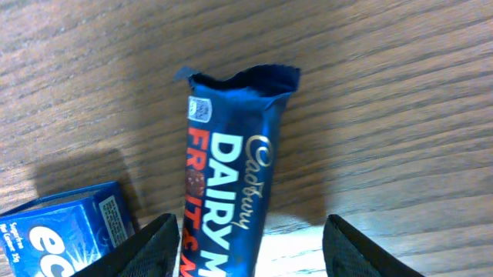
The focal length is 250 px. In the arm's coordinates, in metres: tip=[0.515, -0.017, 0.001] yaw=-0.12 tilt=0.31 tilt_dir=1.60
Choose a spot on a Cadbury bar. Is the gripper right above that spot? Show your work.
Cadbury bar: at (232, 154)
Going straight down, the gripper lands at: (246, 227)
Offset right in the picture ~ -0.004 m
Offset up in the picture ~ 0.031 m
Picture right, in the arm's axes = (cos(yaw), sin(yaw)) = (cos(-0.12), sin(-0.12)) = (0.993, -0.120)
Picture up, in the arm's axes = (-sin(yaw), cos(yaw)) = (0.120, 0.993)
Move = offset right * picture right + offset up * picture up = -0.004 * (0.993, -0.120) + 0.031 * (0.120, 0.993) = (0.000, 0.031) m
New position = tip + move = (0.515, -0.017) + (0.000, 0.031) = (0.515, 0.014) m
Length of the move = sqrt(0.000**2 + 0.031**2) = 0.031 m
Lined up (within 0.02 m)? 0.031 >= 0.02, so no
